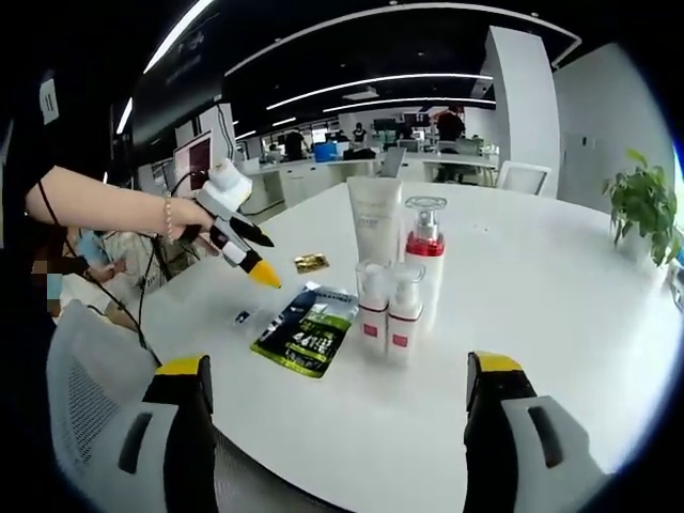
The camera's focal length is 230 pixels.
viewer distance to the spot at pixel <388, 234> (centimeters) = 22.3
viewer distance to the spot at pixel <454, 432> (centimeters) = 14.3
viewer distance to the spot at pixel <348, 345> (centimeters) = 26.7
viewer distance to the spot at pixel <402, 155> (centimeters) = 190.6
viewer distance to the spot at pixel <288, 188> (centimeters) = 301.2
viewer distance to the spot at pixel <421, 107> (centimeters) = 479.9
